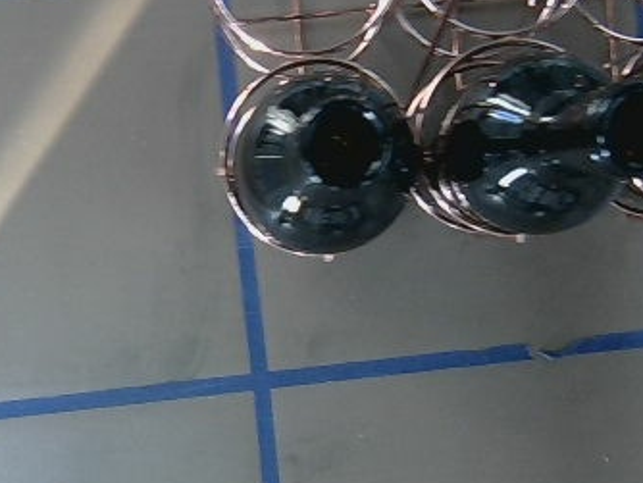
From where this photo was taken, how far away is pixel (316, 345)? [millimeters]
503
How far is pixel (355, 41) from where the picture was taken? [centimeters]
50.0
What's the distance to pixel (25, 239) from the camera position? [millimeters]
499
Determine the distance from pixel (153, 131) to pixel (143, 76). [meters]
0.032
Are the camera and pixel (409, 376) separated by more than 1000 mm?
no
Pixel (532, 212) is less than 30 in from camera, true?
yes
